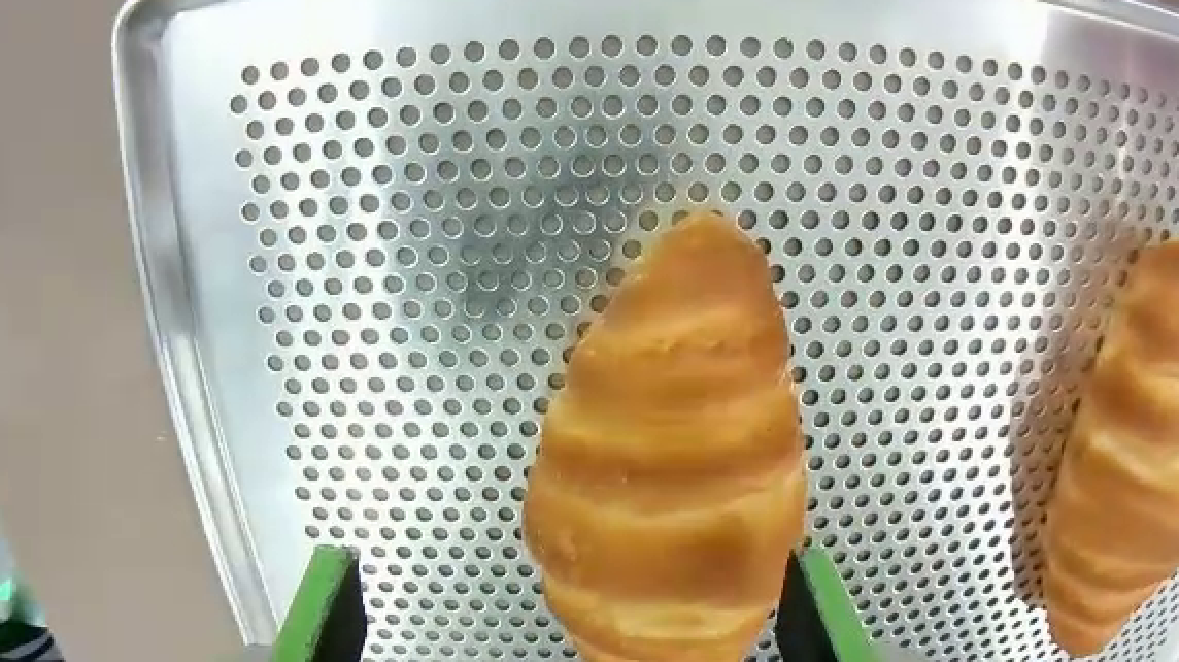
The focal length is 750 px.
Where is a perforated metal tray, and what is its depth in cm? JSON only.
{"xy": [407, 153], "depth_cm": 17.4}
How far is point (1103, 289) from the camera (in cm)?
18.3
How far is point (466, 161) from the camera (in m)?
0.174
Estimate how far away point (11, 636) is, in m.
0.403
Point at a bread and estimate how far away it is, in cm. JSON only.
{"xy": [666, 483], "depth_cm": 15.9}
